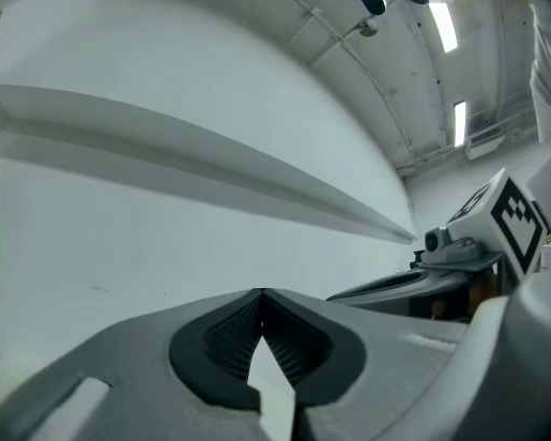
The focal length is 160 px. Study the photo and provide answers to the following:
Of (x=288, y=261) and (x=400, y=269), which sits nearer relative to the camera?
(x=288, y=261)

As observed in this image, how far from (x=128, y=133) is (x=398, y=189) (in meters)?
3.328

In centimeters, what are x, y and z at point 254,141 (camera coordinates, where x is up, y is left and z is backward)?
(25.3, 6.7, -48.1)

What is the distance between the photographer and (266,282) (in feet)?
1.887

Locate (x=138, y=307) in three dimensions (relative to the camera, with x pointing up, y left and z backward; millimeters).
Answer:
(-233, 349, -311)

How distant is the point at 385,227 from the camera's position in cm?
168.3

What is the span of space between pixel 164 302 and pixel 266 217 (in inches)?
18.08

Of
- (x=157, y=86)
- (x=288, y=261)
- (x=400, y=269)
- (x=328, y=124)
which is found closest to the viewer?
(x=157, y=86)

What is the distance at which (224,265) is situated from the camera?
492 mm

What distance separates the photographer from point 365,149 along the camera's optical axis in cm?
150.8

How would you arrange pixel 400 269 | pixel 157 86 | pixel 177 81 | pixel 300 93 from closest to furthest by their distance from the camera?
pixel 157 86
pixel 177 81
pixel 300 93
pixel 400 269

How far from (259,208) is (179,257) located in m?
0.346

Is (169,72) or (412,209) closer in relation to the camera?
(169,72)

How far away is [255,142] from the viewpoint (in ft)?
1.586

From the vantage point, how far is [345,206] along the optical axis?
1005 mm

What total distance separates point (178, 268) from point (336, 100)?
204.2cm

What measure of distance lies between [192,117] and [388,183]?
230.8 cm

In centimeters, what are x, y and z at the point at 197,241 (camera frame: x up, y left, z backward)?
(-6.6, 23.7, -45.9)

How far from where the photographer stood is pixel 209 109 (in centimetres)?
40.0

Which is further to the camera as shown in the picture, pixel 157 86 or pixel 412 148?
pixel 412 148

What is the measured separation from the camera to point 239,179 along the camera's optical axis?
60.7 centimetres

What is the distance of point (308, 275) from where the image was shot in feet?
2.361

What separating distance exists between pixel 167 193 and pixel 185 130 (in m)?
0.196
